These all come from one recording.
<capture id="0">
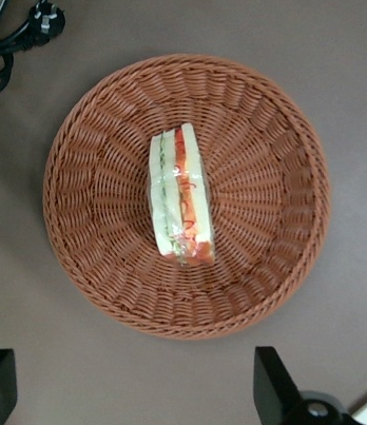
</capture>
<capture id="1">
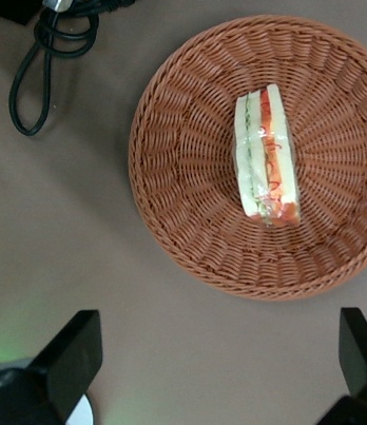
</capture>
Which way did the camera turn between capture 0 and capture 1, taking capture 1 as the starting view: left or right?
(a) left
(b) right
(b) right
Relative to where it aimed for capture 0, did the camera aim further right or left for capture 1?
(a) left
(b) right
(a) left
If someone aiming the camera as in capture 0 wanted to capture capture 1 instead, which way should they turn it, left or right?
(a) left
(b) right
(a) left
